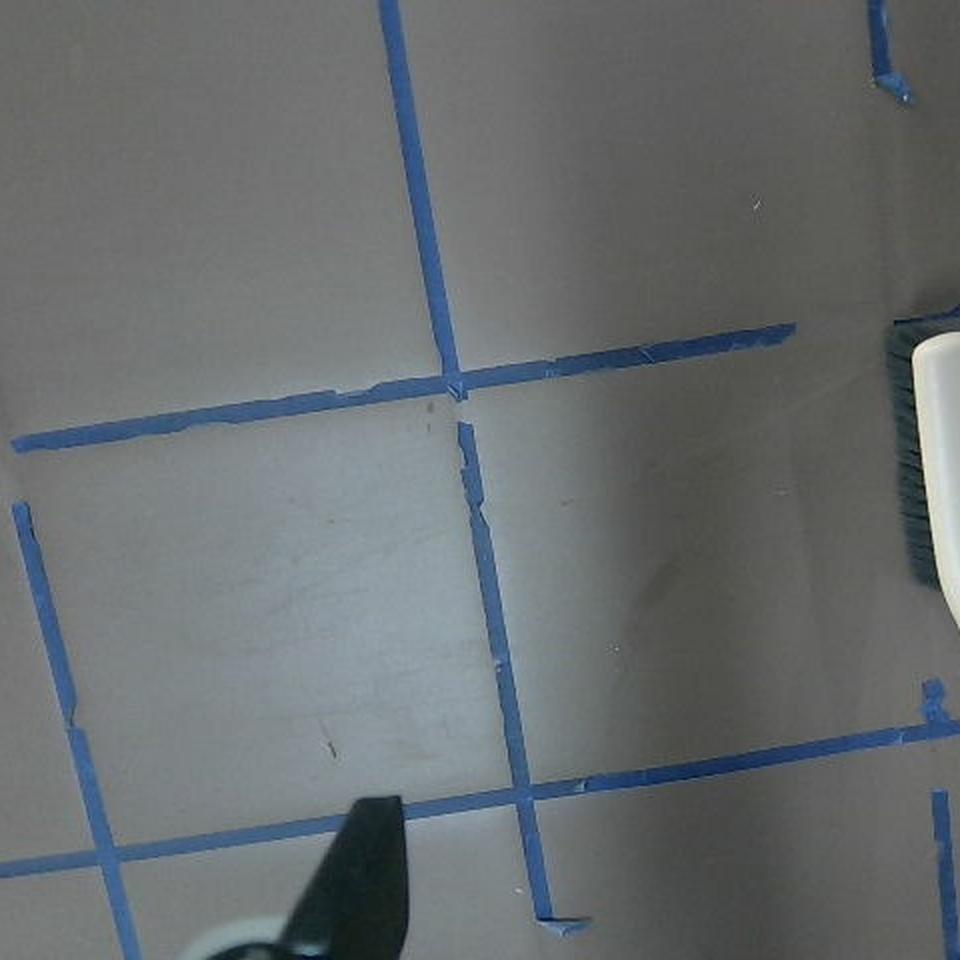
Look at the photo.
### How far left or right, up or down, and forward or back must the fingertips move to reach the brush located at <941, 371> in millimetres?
Right 148 mm, up 79 mm and forward 310 mm

